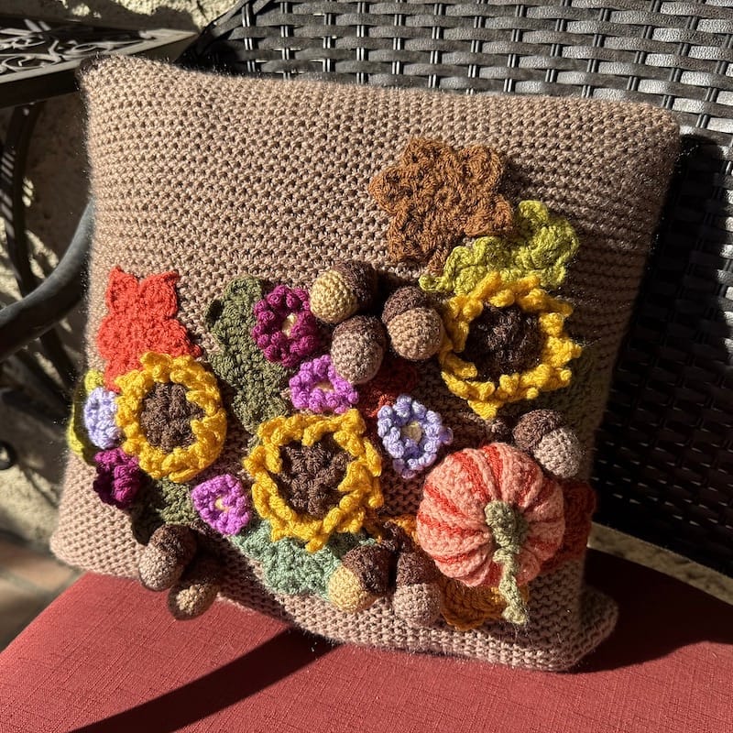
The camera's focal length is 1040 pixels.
range to the green crocheted leaf seen at 511,254: 70.7 centimeters
range to the brown crocheted star flower seen at 441,199: 70.3 centimeters
range to the crocheted pillow seen at 355,351: 68.0 centimeters
the crocheted pillow seen at 355,351 - width: 42.5 centimeters
the brown crocheted star flower seen at 441,199 grip opening: 8.6 centimeters
range the crocheted pillow seen at 355,351 to the green crocheted leaf seen at 511,254: 12.8 centimeters
length (the green crocheted leaf seen at 511,254): 11.2 centimeters
